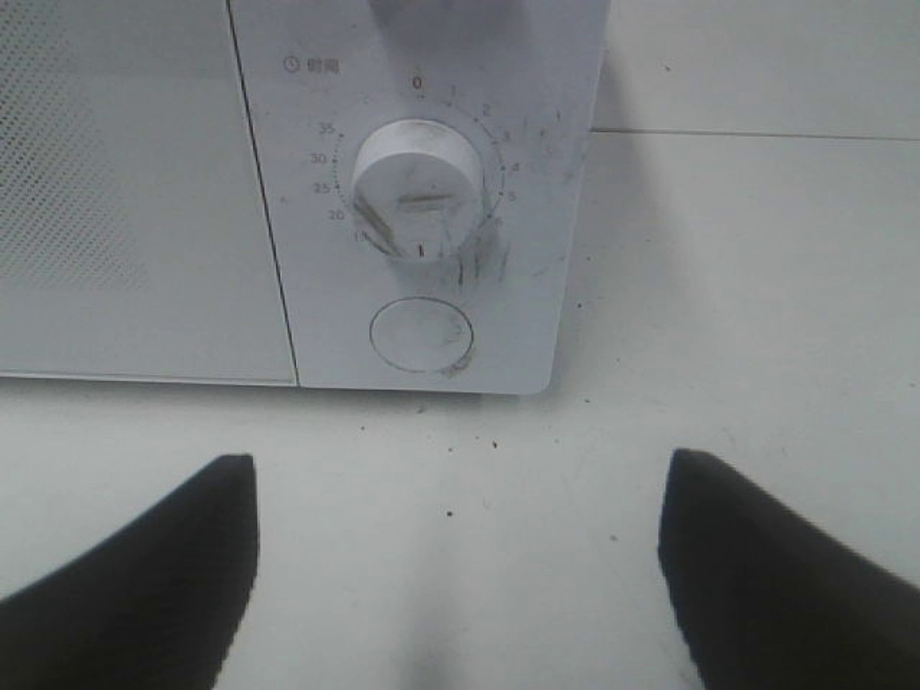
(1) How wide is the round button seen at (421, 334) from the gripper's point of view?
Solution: About 3.5 centimeters, judging by the image.
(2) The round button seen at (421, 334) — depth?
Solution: Somewhere near 24.7 centimeters.
